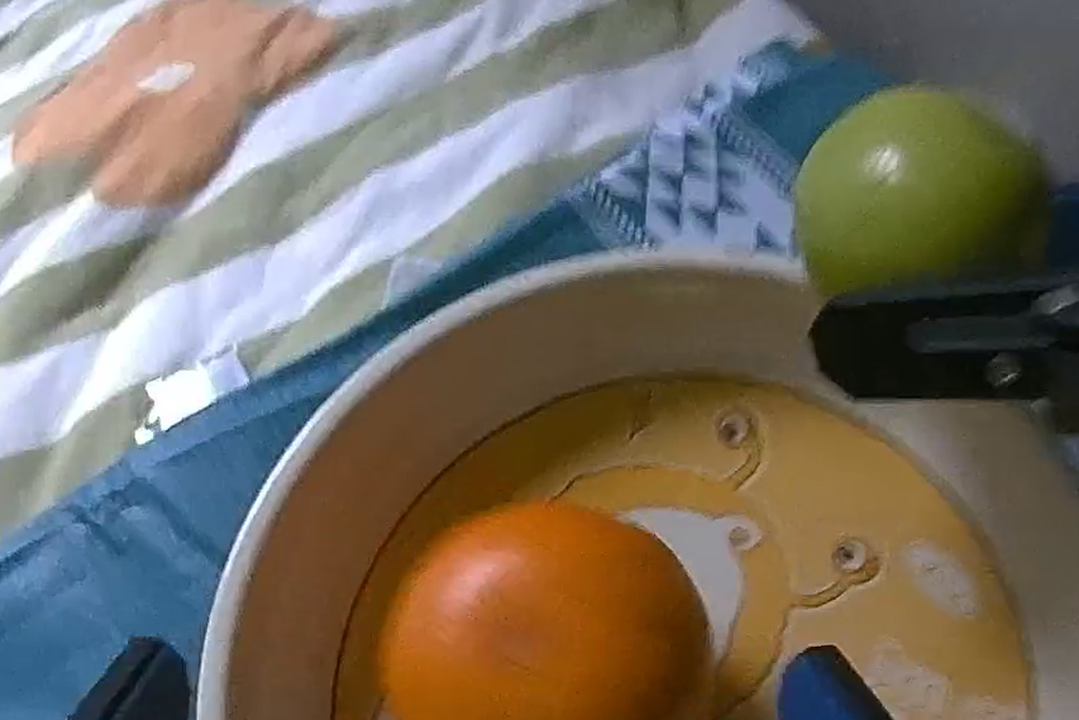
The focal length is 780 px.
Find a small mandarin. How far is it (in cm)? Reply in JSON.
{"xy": [544, 645], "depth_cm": 11.7}
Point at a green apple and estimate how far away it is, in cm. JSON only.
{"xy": [917, 184], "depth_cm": 10.7}
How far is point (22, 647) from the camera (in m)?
0.171
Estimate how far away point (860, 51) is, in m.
0.715
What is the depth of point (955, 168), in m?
0.104
